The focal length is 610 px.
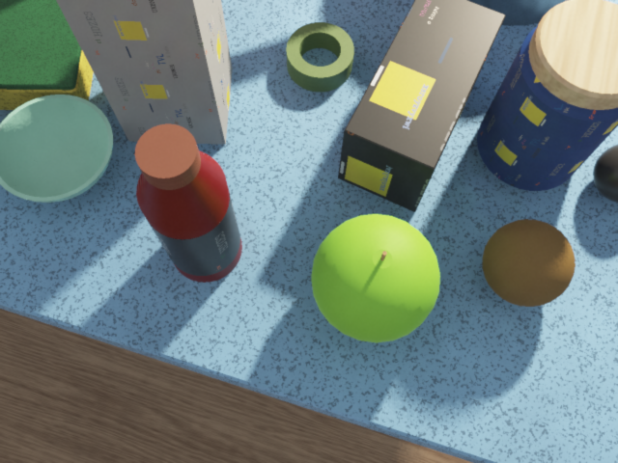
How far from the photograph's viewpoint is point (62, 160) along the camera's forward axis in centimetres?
44.4

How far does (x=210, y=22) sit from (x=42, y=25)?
16.3 centimetres

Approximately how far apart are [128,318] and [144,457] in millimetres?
966

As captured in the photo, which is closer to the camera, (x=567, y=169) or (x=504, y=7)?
(x=567, y=169)

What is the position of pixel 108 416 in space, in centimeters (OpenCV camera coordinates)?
(-42.3, 39.0, 128.2)

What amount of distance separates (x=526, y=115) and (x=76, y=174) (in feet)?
1.020

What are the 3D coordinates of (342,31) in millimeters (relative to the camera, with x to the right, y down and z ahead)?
(26, -156, 472)

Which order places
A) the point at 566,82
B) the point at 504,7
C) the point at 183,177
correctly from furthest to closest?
1. the point at 504,7
2. the point at 566,82
3. the point at 183,177

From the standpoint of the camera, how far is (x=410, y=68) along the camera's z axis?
0.401 m

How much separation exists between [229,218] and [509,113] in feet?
0.626

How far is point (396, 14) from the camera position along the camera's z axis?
50.2 centimetres

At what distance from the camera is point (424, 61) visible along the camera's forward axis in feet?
1.322

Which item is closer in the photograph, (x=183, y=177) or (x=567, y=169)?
(x=183, y=177)

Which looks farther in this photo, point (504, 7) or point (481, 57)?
point (504, 7)

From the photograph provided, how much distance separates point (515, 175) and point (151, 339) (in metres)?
0.273

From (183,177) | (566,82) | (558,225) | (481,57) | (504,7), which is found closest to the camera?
(183,177)

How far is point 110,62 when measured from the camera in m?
0.366

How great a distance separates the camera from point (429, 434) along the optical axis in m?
0.381

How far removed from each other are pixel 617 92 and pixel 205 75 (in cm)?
23.8

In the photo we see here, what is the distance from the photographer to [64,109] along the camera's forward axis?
0.445 m

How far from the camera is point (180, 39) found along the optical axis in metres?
0.344

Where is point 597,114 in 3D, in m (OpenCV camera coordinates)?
(0.166, -0.067, 0.349)

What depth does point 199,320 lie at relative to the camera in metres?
0.406
